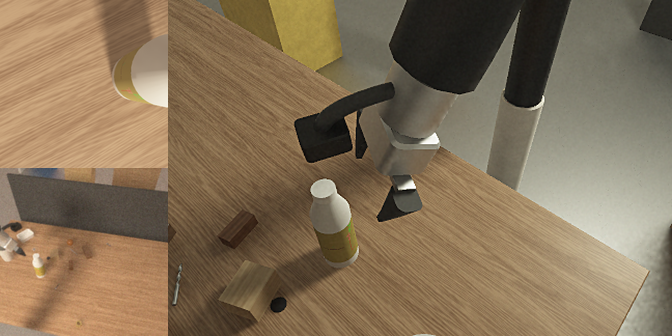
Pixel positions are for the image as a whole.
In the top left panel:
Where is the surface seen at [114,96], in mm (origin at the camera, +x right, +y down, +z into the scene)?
(34, 14, 289)

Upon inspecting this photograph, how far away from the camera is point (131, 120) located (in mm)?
290

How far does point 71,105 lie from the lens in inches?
11.27

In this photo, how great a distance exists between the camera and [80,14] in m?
0.288

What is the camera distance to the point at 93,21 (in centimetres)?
28.9

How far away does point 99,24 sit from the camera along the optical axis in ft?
0.949

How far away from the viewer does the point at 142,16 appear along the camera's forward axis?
0.292 metres

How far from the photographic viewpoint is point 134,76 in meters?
0.189

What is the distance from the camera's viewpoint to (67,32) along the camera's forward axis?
287mm

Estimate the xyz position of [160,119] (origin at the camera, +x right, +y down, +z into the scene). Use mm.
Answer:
(86, 40, 291)

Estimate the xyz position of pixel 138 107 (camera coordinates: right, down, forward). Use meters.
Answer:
(0.061, 0.026, 0.290)

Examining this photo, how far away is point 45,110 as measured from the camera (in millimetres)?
285
